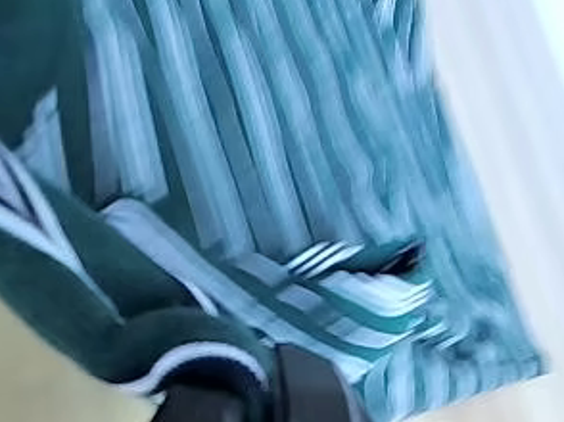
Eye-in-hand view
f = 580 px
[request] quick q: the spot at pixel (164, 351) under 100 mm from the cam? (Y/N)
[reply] Y.
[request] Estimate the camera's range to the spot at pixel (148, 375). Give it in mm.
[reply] 80 mm.
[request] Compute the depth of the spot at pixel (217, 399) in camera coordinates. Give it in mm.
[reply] 72 mm.
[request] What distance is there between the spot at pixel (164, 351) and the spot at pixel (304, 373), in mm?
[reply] 20 mm.
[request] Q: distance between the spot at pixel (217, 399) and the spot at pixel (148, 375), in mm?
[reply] 13 mm.
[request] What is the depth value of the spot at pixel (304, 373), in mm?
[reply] 79 mm.
